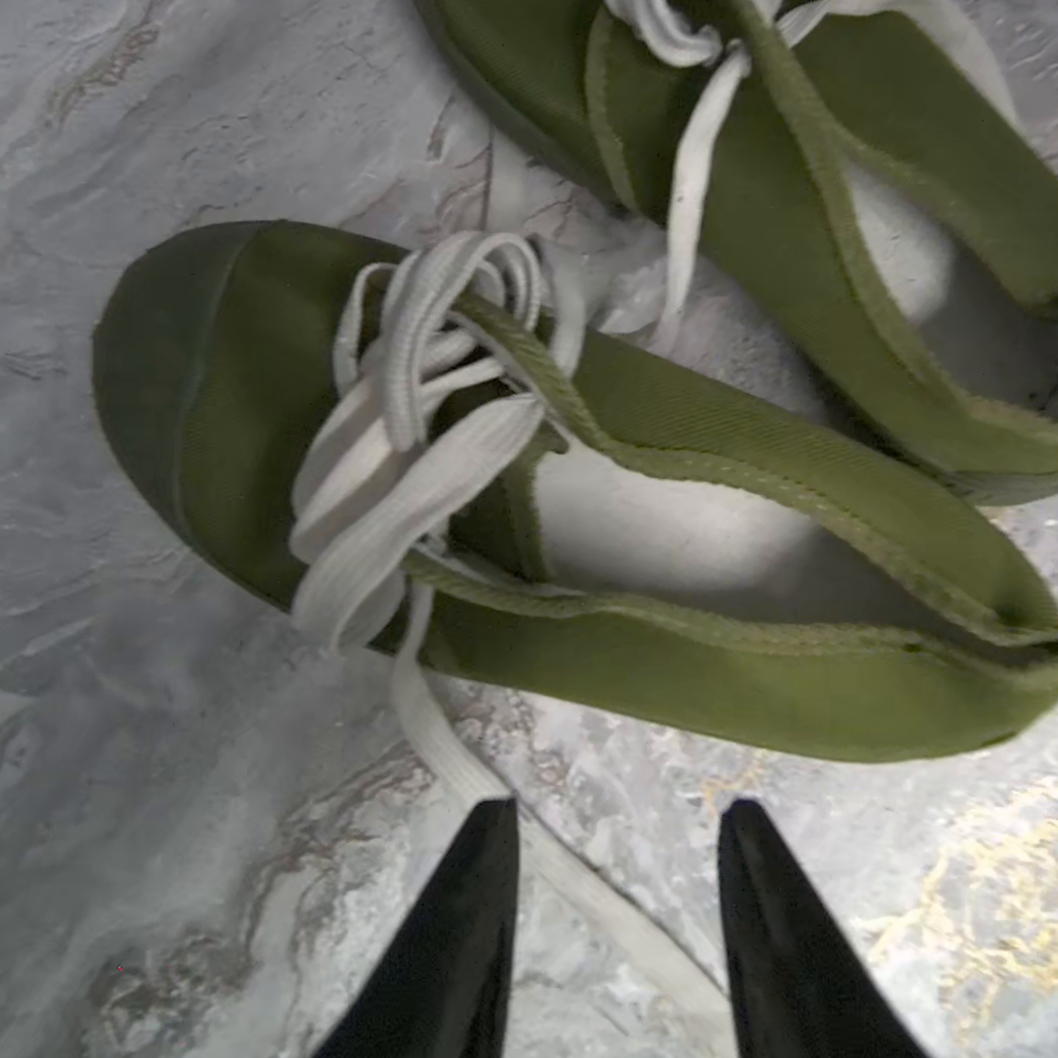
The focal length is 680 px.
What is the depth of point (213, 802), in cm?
20.6
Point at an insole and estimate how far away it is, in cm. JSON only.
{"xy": [700, 546], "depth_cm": 20.7}
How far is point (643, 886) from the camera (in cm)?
19.7
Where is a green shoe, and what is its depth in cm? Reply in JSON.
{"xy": [808, 219], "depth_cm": 15.2}
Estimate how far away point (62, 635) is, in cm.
21.5
